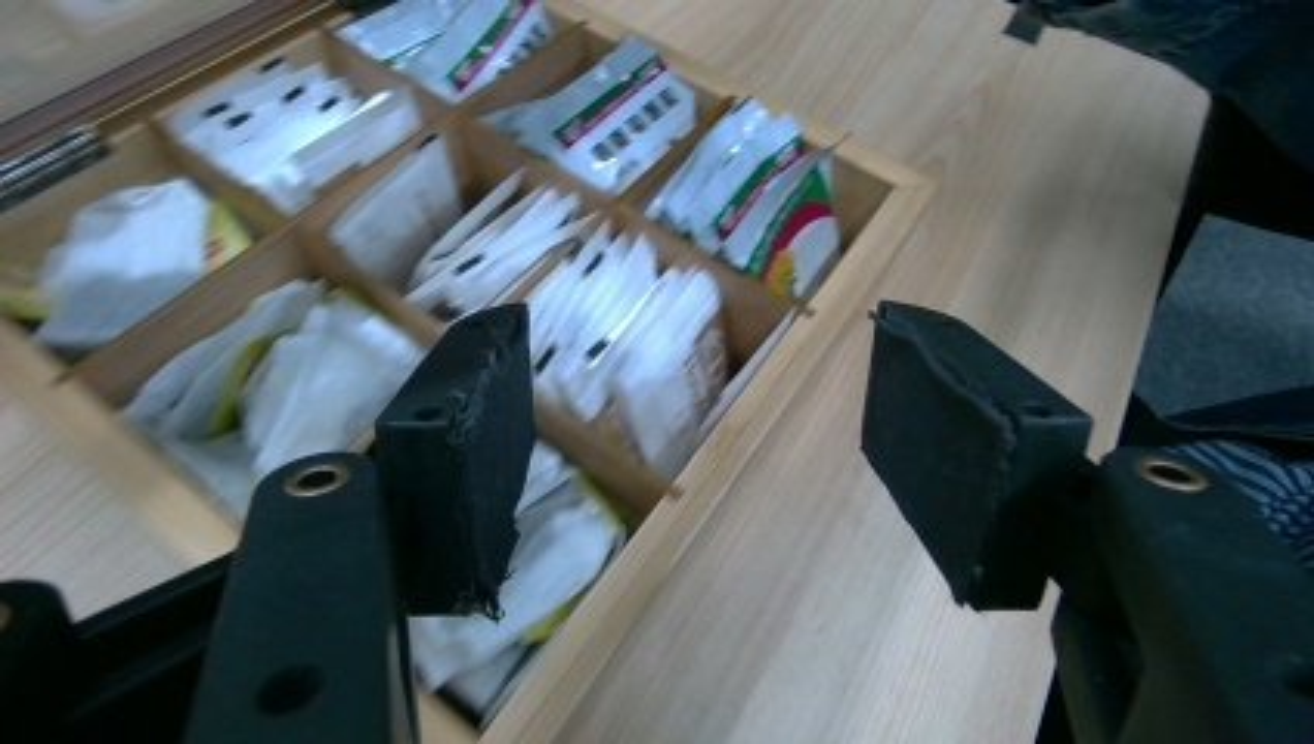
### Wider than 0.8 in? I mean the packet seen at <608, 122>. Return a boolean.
True

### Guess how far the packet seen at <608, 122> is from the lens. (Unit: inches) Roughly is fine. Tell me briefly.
That's 9 in.

